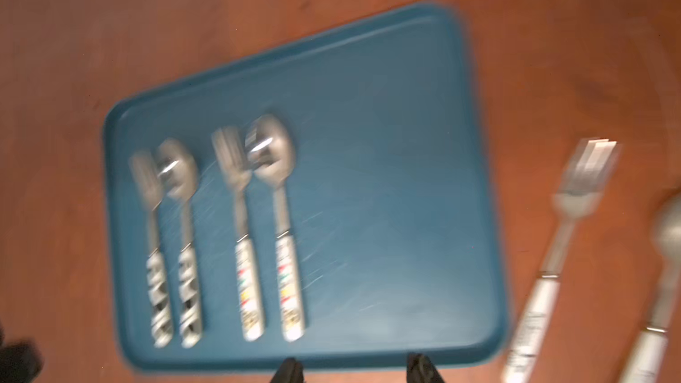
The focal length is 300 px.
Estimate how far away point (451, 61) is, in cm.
25.4
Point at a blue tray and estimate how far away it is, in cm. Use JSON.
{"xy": [368, 88], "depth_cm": 26.9}
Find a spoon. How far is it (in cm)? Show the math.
Location: (269, 148)
Opposite edges: (263, 115), (305, 325)
Size in the image = √((305 − 263)² + (325 − 115)²) = 214 px
Physical size ≈ 18.6 cm
Depth = focal length × physical size ÷ size in the image = 300 × 18.6 ÷ 214 = 26.1 cm
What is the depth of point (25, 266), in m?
0.362
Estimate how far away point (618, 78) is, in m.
0.223
